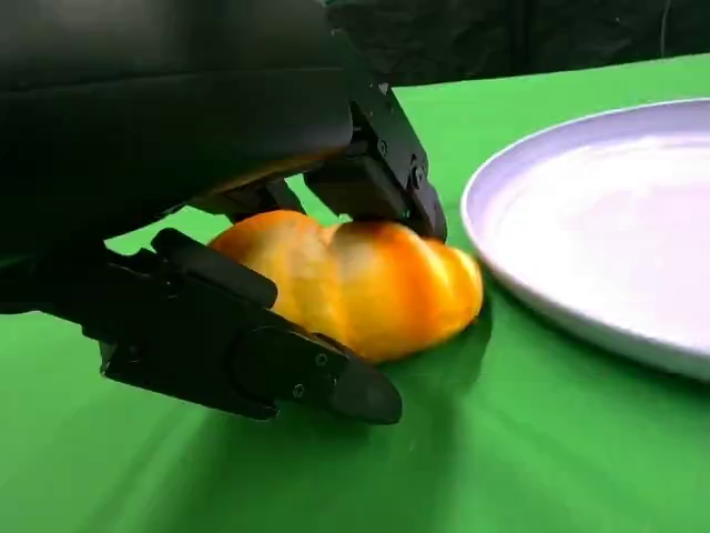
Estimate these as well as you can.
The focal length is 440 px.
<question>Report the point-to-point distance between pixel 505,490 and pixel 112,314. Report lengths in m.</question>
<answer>0.098 m</answer>
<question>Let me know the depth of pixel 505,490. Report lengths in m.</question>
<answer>0.107 m</answer>
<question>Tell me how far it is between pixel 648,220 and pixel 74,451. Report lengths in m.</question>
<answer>0.242 m</answer>
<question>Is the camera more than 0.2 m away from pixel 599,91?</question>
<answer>Yes</answer>
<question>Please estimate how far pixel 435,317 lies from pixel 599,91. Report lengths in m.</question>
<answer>0.327 m</answer>
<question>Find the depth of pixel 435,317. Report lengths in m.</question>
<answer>0.133 m</answer>
